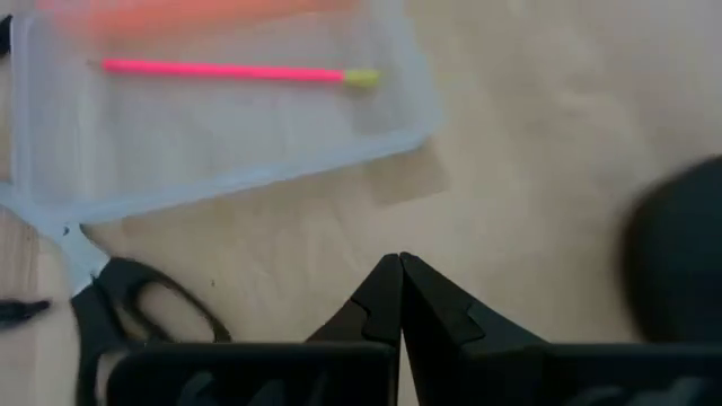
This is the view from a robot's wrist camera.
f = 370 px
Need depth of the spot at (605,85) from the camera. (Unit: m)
0.252 m
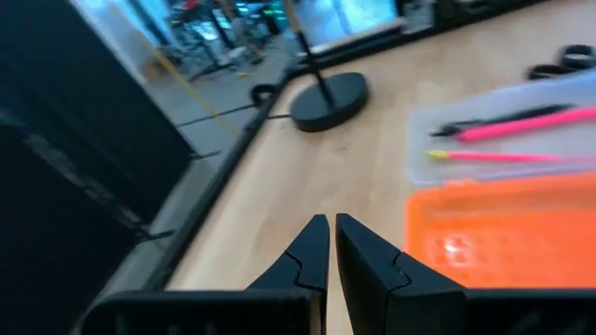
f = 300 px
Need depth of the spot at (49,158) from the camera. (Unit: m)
1.713 m
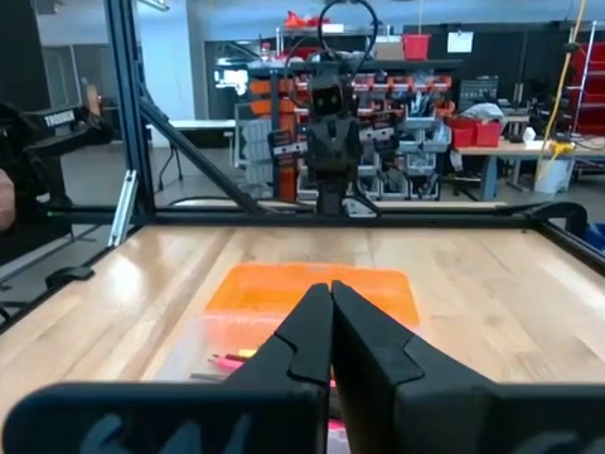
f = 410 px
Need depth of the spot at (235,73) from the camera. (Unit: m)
4.314 m
